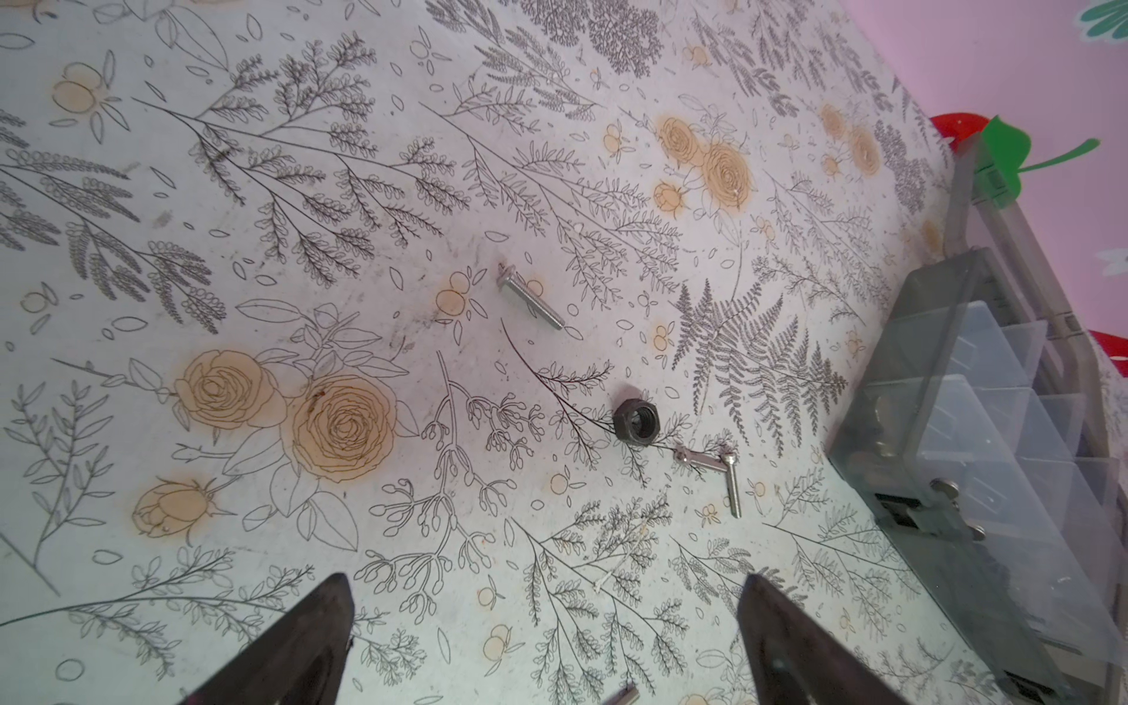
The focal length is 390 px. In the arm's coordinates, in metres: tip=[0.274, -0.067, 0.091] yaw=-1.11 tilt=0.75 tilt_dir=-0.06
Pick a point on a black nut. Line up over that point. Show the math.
Black nut: at (636, 419)
Spot straight below the gripper: (471, 520)
Gap right in the image ≈ 0.083 m
Gap up in the image ≈ 0.040 m
Image right, in the arm's axes = (cos(yaw), sin(yaw)) = (cos(-1.11), sin(-1.11)) = (0.445, -0.896)
Image up, in the arm's axes = (-sin(yaw), cos(yaw)) = (0.896, 0.445)
Move = gap right × image right + gap up × image up = 0.083 × (0.445, -0.896) + 0.040 × (0.896, 0.445) = (0.073, -0.057) m
New position = tip + move = (0.274, -0.067) + (0.073, -0.057) = (0.347, -0.124) m
Distance to move = √(0.073² + (-0.057)²) = 0.093 m
Already lined up (within 0.02 m)? 0.093 ≥ 0.02, so no
